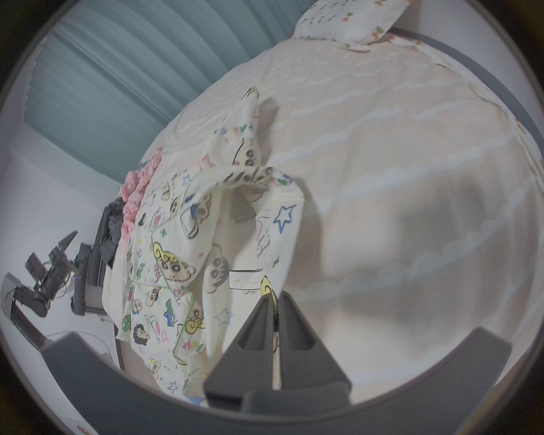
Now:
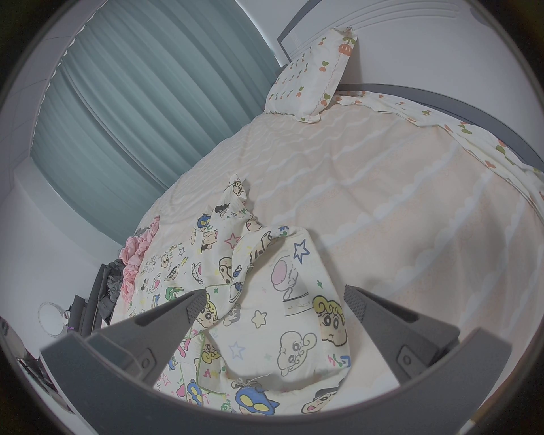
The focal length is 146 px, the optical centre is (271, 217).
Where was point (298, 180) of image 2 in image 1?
[351, 100]
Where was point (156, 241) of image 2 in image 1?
[158, 174]
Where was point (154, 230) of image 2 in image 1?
[156, 162]
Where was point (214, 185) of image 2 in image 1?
[228, 106]
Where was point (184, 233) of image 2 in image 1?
[190, 159]
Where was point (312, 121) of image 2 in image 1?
[359, 49]
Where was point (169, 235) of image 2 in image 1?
[172, 164]
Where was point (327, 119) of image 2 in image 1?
[379, 52]
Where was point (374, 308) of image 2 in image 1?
on the gripper
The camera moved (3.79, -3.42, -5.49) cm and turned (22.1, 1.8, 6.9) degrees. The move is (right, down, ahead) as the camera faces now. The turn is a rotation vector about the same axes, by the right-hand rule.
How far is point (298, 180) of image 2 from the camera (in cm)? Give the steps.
Same point in image 1: (351, 100)
Lens distortion: too large to triangulate
Estimated depth ≈ 26.0 cm
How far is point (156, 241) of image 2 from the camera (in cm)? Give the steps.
Same point in image 1: (158, 174)
Lens distortion: too large to triangulate
Estimated depth ≈ 51.1 cm
